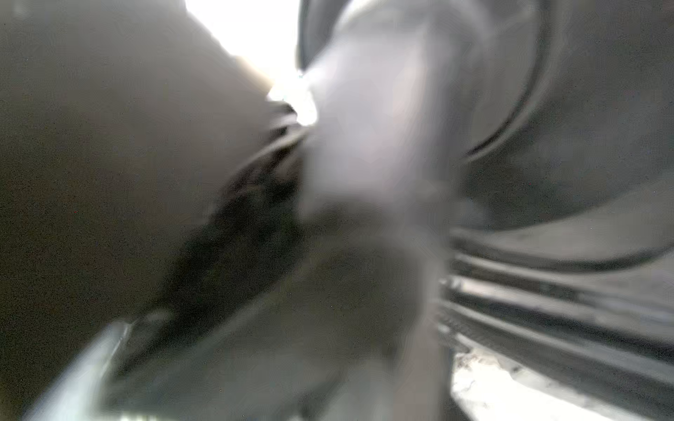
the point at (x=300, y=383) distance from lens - 6.0 centimetres
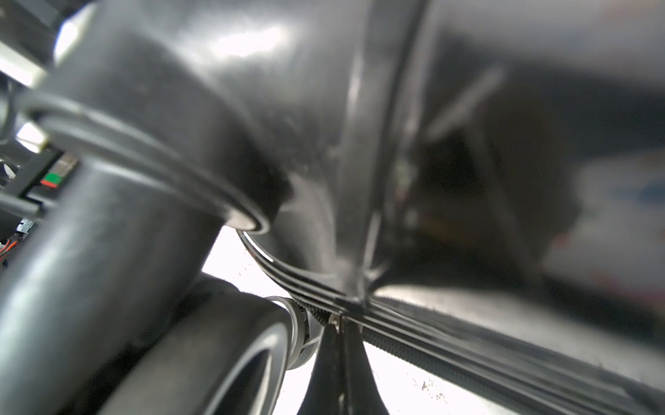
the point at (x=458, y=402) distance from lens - 18.9 centimetres
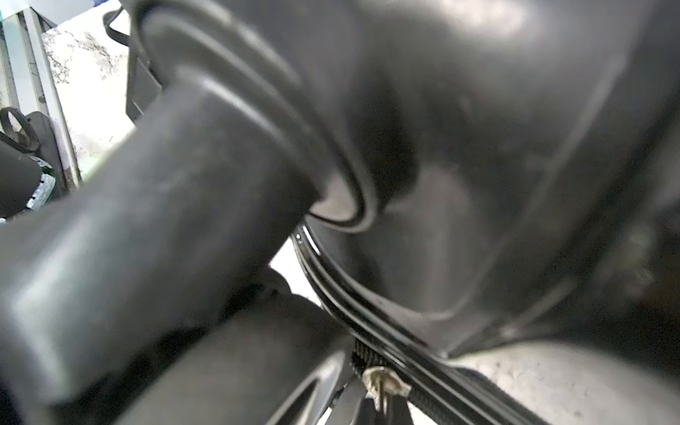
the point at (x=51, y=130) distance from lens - 40.6 centimetres
